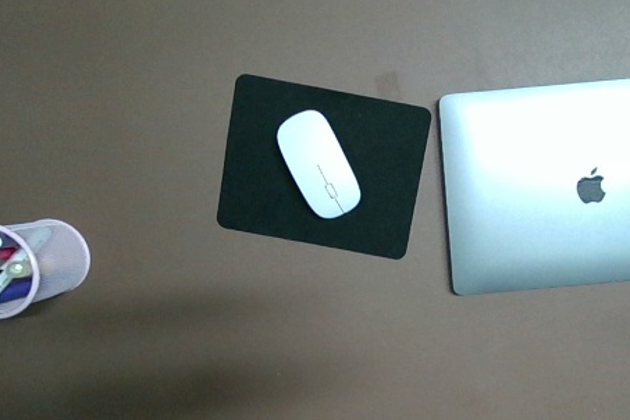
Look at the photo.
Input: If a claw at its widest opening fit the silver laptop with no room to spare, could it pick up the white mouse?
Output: yes
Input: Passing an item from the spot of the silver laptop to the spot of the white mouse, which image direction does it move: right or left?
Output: left
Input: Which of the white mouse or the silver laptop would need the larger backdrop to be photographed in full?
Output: the silver laptop
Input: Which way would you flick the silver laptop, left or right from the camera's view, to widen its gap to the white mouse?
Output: right
